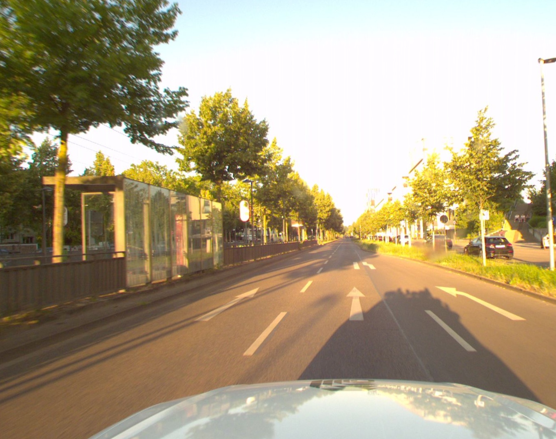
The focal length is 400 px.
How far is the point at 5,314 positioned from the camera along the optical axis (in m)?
6.55

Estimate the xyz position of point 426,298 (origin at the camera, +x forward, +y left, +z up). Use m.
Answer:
(9.27, -3.70, -1.94)

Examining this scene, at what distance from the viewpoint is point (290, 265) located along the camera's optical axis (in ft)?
72.2

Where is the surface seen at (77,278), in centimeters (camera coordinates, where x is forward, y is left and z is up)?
(816, 372, -112)

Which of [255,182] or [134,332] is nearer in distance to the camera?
[134,332]

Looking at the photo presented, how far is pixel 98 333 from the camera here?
282 inches

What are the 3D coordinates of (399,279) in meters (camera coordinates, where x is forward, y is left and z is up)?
(13.91, -4.49, -2.16)

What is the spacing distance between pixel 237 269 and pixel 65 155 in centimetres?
1022

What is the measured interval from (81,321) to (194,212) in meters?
7.27

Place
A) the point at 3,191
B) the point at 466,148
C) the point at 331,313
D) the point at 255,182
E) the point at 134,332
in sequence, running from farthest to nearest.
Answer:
the point at 255,182
the point at 3,191
the point at 466,148
the point at 331,313
the point at 134,332

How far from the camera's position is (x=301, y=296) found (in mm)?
10340

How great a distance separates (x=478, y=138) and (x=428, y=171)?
969 cm

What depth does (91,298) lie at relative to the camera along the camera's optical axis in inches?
340

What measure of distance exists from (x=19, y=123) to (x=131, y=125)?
185 cm

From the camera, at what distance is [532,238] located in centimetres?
4330

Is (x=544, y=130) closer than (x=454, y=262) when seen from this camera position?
Yes

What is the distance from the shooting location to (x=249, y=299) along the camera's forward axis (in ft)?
33.2

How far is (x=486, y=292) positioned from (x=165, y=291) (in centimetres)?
880

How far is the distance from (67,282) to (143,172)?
57074mm

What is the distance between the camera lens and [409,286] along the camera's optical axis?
39.0 feet

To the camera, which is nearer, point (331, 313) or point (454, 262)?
point (331, 313)

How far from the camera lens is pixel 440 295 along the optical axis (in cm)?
975

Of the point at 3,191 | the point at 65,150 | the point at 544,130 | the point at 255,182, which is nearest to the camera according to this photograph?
the point at 65,150
